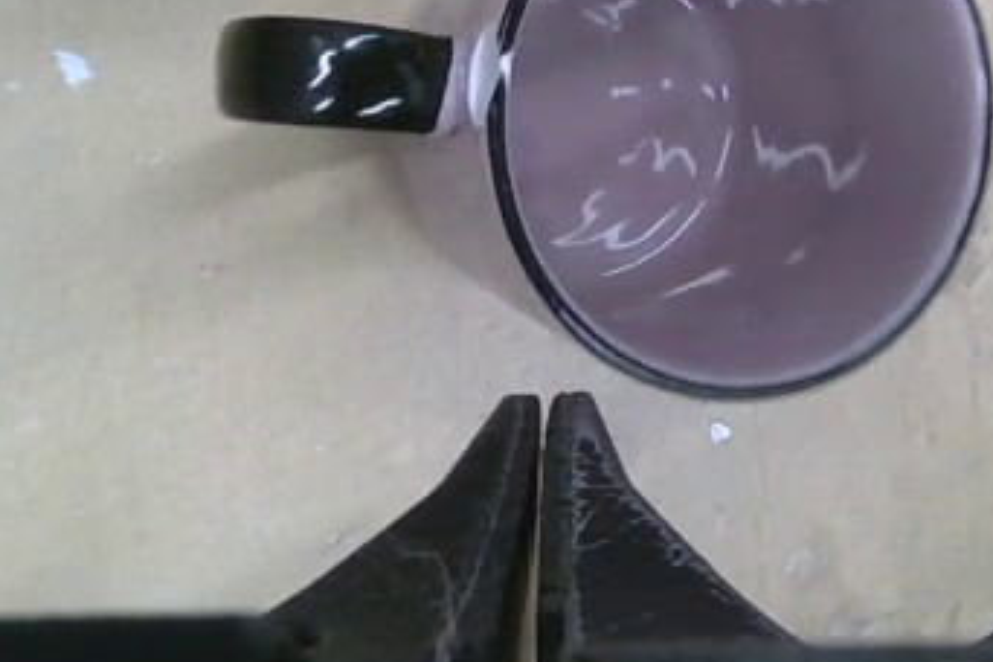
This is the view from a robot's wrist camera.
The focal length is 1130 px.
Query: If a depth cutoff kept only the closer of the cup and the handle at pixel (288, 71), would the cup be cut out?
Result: yes
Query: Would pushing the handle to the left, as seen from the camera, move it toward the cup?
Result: no
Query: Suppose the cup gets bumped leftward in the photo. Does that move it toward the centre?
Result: yes
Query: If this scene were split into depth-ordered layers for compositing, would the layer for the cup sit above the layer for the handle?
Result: no
